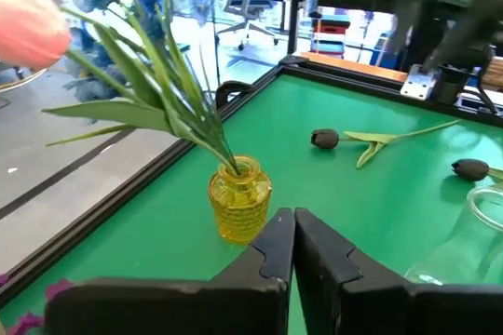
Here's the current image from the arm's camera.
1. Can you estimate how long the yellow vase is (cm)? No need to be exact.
10
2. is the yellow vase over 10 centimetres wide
nope
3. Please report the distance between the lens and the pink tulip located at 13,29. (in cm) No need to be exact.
13
